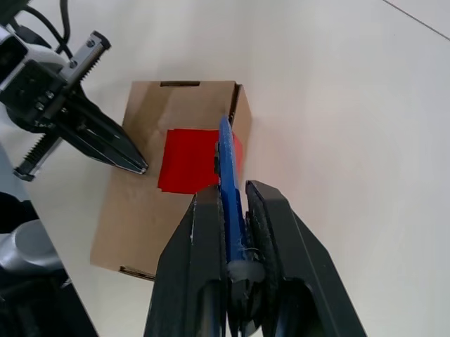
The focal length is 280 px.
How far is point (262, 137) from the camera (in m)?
0.257
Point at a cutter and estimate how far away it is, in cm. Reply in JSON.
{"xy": [226, 158], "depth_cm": 10.1}
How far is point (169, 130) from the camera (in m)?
0.206
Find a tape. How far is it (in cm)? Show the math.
Pixel: (183, 171)
Edge pixels: (188, 129), (188, 193)
Apparent size = 193 - 129 = 64 px
Physical size: about 4.6 cm
Distance from the camera = focal length * physical size / apparent size = 280 * 4.6 / 64 = 20.1 cm
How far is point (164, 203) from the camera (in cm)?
19.2
